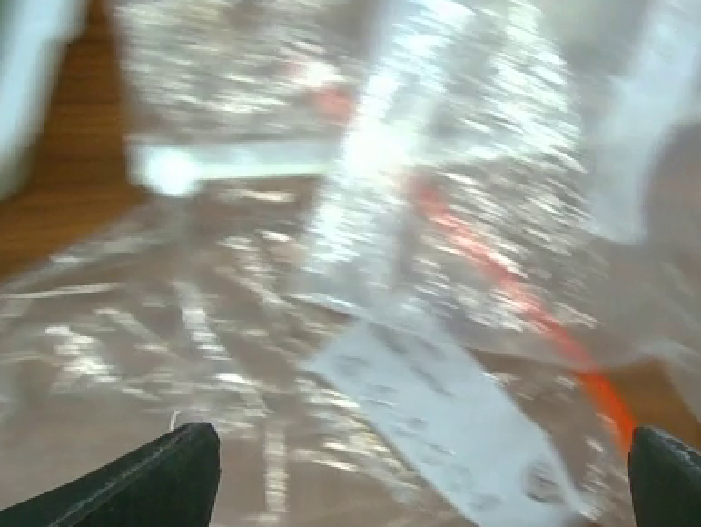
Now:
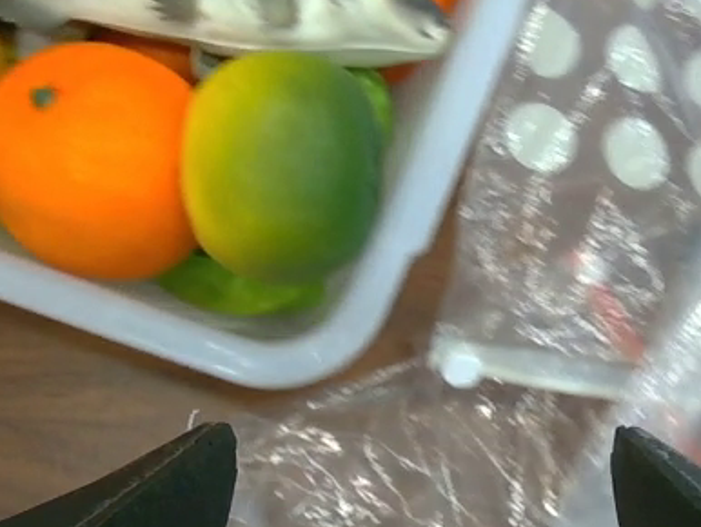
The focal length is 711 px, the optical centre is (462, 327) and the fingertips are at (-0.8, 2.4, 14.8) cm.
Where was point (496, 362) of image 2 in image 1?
[203, 160]
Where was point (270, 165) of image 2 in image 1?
out of view
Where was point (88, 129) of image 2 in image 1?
out of view
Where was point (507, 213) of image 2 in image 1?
out of view
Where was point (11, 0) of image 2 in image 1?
out of view
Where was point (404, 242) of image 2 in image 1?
[37, 25]
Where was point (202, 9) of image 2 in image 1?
out of view
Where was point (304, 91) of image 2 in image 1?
out of view
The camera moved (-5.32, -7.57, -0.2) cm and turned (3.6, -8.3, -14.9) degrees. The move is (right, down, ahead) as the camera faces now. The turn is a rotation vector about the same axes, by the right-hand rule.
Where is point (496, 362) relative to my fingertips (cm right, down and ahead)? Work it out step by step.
Same point in image 1: (203, 160)
Lens distortion: small
With the camera's turn undone = (203, 160) rotated by (-3.6, 8.3, 14.9) degrees = (359, 167)
Disparity in y = 167 - 362 = -195 px
Pixels from centre = 167 - 327 = -160 px
Depth = (focal length * move down - pixels from centre * move ahead) / disparity = (711 * (-7.57) - (-160) * (-0.2)) / (-195) = (-5382.27 - 32) / (-195) = -5414.27 / (-195) = 27.8 cm
Right of the camera = (x - centre x) * depth / focal length = (496 - 462) * 27.8 / 711 = 1.3 cm
Down from the camera = (y - centre y) * depth / focal length = (362 - 327) * 27.8 / 711 = 1.4 cm
Offset = (right, down, depth) - fingertips = (1.3, 1.4, 27.8) - (-0.8, 2.4, 14.8) = (2.1, -1.0, 13.0) cm
Between the fingers? no
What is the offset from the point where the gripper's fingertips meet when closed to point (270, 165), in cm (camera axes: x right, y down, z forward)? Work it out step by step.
Same point in image 1: out of view, so can't triangulate
Depth by eye: about 20.1 cm
Right of the camera = (x - centre x) * depth / focal length = (270 - 462) * 20.1 / 711 = -5.4 cm
Down from the camera = (y - centre y) * depth / focal length = (165 - 327) * 20.1 / 711 = -4.6 cm
Offset = (right, down, depth) - fingertips = (-5.4, -4.6, 20.1) - (-0.8, 2.4, 14.8) = (-4.6, -7.0, 5.3) cm
Between the fingers? no
